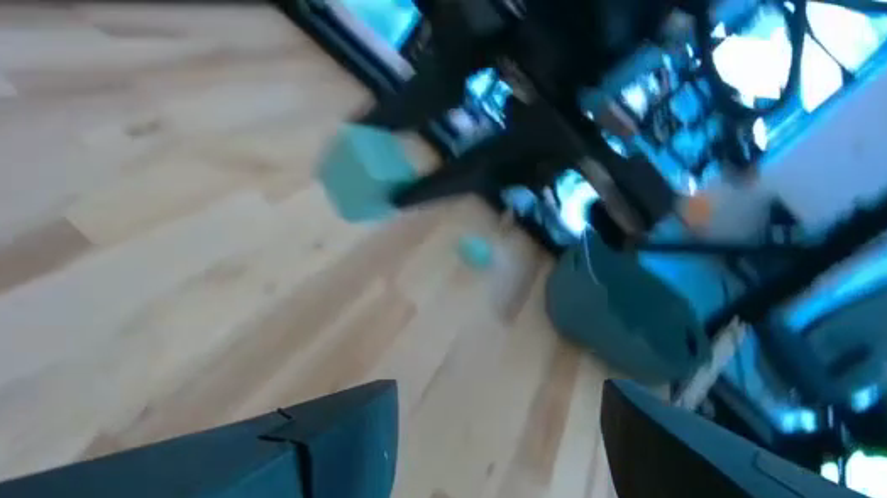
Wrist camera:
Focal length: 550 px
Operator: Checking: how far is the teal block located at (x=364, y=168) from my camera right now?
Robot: Looks like 22.5 cm.
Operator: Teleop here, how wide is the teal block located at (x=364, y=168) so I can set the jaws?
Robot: I'd say 3.2 cm.
